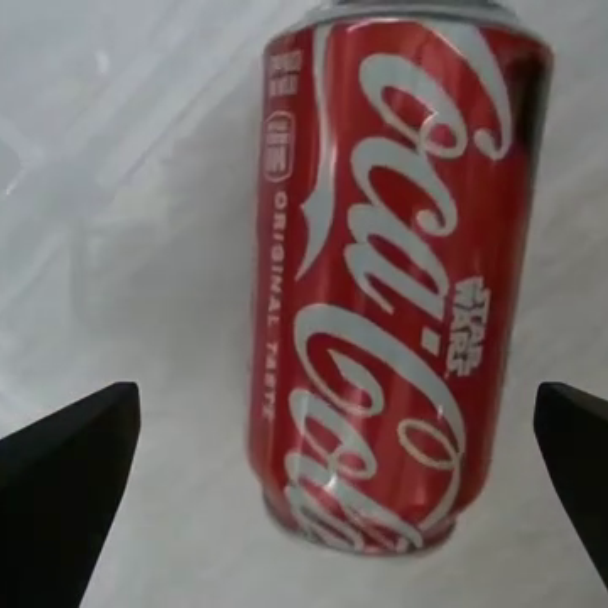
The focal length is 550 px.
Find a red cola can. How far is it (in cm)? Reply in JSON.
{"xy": [406, 83], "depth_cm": 10.0}
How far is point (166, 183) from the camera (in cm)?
16.0
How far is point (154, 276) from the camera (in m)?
0.166
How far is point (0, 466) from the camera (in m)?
0.070
